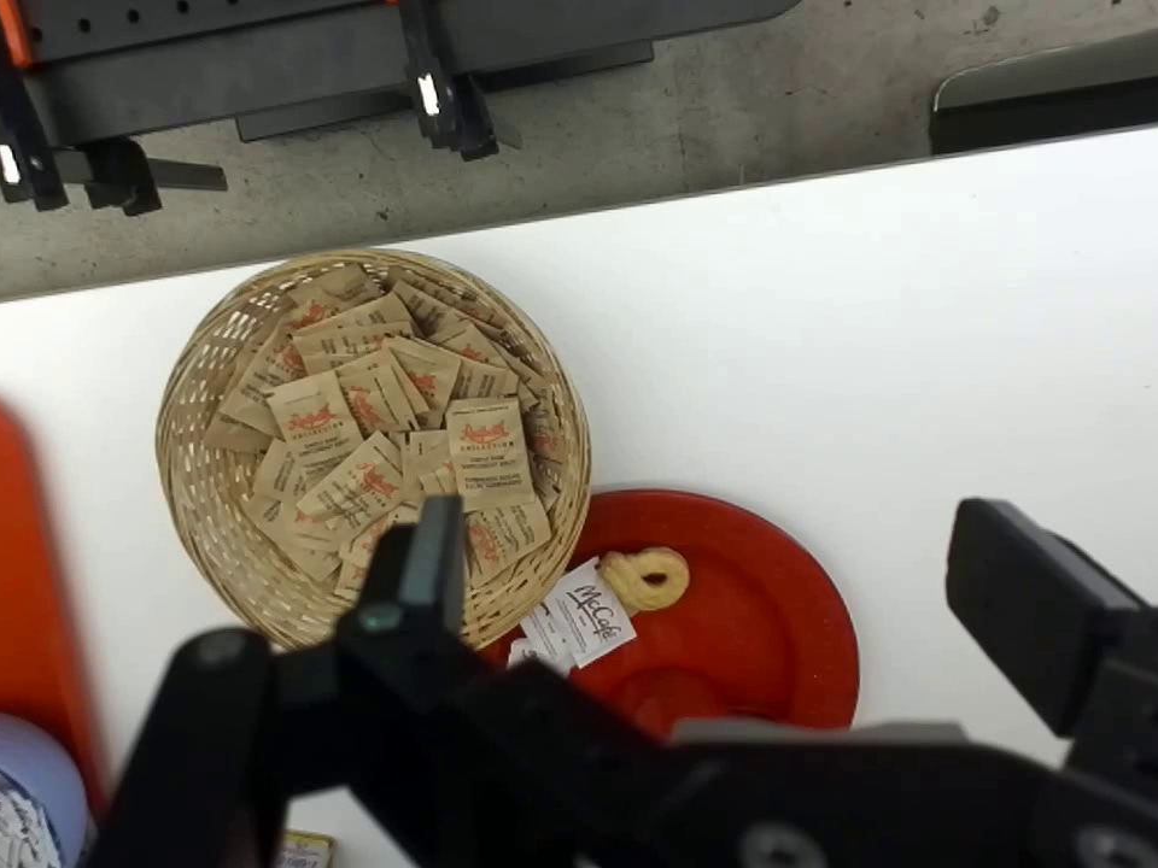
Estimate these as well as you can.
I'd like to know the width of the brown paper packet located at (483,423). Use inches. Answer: 1.7 in
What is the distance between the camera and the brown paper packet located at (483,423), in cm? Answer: 50.5 cm
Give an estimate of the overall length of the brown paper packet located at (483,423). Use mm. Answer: 63 mm
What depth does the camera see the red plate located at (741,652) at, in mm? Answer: 569 mm
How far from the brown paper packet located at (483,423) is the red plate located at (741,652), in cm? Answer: 22.8 cm
